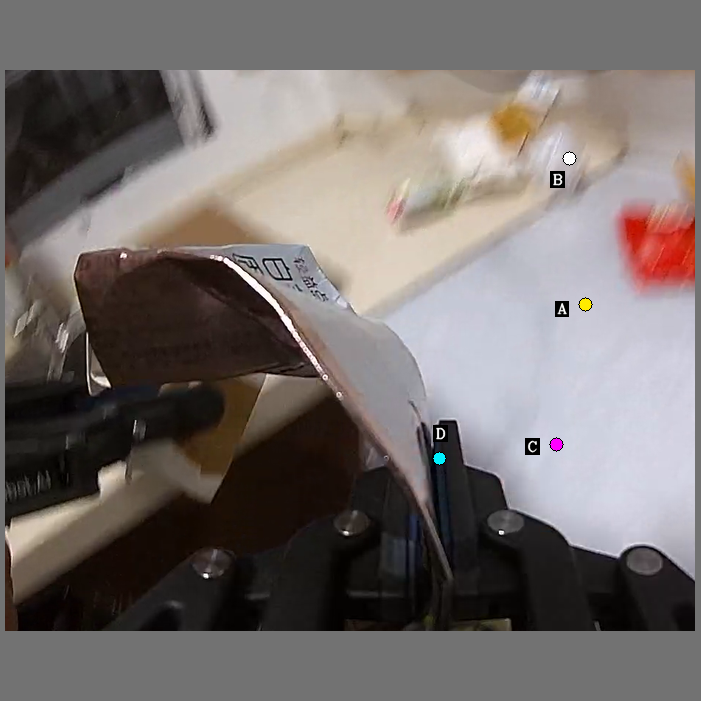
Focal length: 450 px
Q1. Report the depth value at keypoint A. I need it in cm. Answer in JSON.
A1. {"estimate_cm": 26.1}

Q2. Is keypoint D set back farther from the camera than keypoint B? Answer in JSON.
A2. {"estimate": false}

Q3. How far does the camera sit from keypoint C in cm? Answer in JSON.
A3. {"estimate_cm": 19.9}

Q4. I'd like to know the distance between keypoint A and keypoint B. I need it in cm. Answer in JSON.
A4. {"estimate_cm": 17.4}

